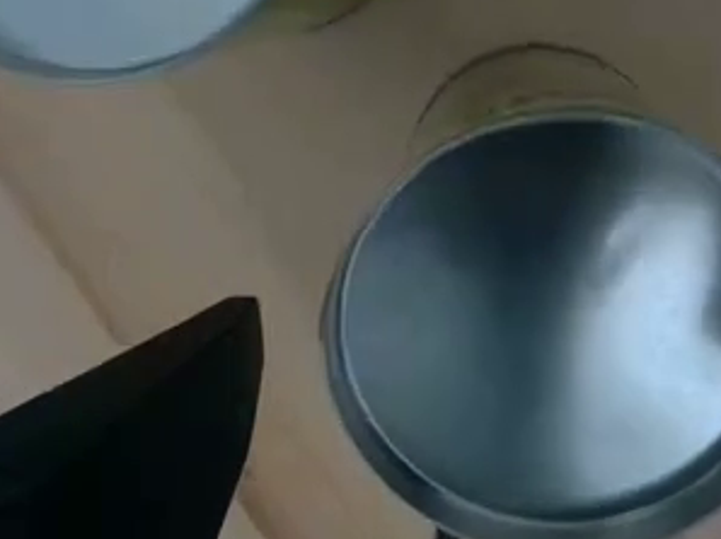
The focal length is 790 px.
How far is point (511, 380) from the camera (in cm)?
11.6
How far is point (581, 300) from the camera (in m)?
0.11
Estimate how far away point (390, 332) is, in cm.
11.4
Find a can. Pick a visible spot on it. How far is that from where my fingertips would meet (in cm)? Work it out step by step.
Where the fingertips would meet: at (527, 345), depth ≈ 11.0 cm
Can: at (564, 264), depth ≈ 11.2 cm
Ahead = object depth − fingertip depth = 11.2 − 11.0 = 0.2 cm
Right of the fingertips ≈ 0.6 cm
Down from the fingertips ≈ -1.1 cm
Distance = √(ahead² + right² + down²) = √(0.2² + 0.6² + (-1.1)²) = 1.3 cm
